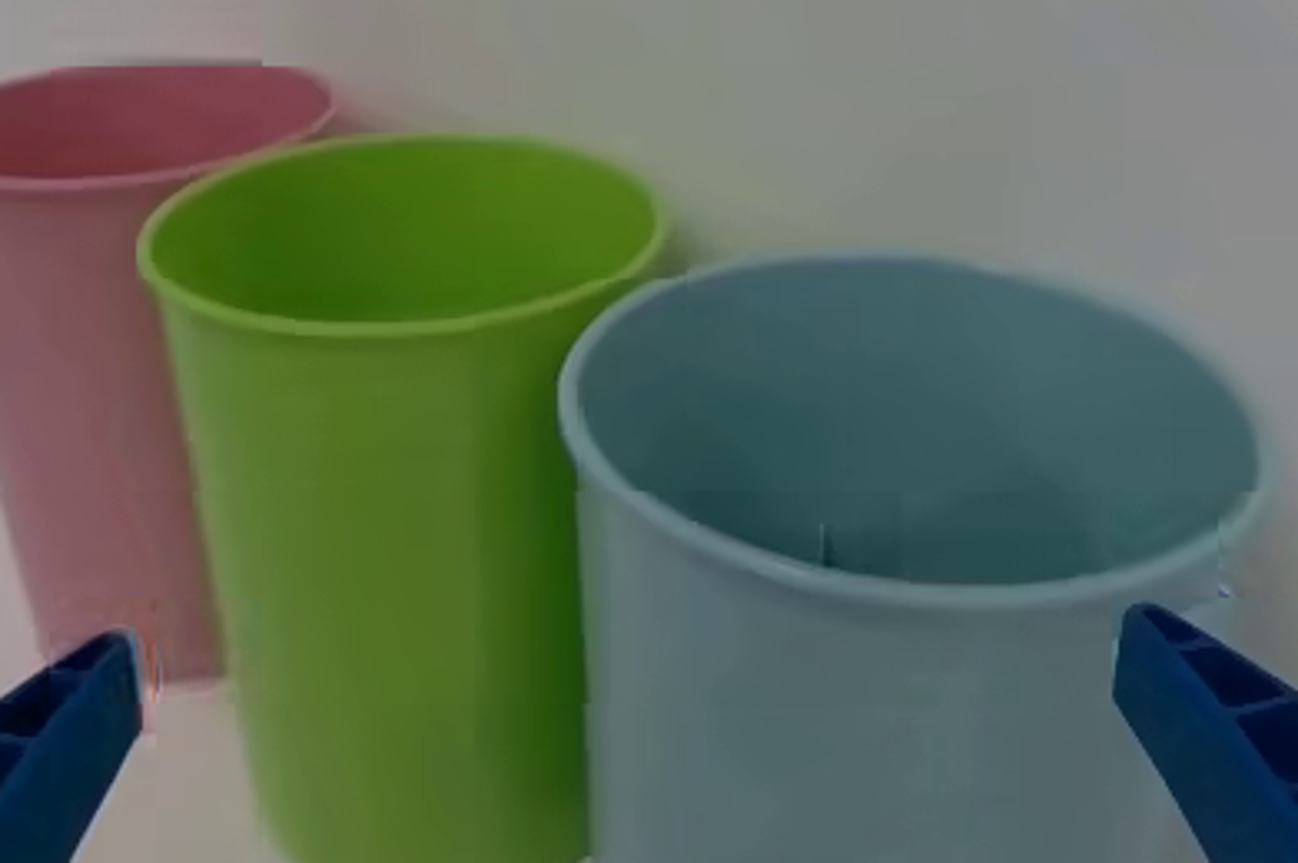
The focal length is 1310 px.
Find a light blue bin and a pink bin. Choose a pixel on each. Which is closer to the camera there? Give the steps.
Light blue bin: pixel (868, 814), depth ≈ 27.1 cm
Pink bin: pixel (38, 217), depth ≈ 44.8 cm
Compare the depths: 27.1 < 44.8
Closer to the camera: light blue bin
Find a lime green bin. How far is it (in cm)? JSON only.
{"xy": [383, 472], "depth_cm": 36.7}
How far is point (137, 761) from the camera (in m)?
0.502
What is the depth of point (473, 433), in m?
0.364
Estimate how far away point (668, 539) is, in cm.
26.4
